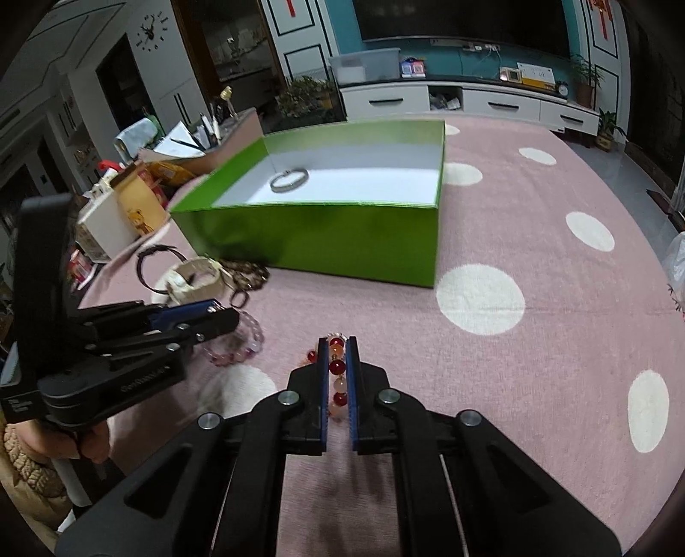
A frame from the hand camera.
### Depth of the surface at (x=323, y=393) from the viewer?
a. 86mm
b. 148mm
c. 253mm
a

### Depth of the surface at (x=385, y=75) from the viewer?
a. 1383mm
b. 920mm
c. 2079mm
a

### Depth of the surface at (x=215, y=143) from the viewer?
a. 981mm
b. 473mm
b

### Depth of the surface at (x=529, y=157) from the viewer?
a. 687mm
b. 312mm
b

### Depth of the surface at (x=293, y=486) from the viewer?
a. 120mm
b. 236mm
a

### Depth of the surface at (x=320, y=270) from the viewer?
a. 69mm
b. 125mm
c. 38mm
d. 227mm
d

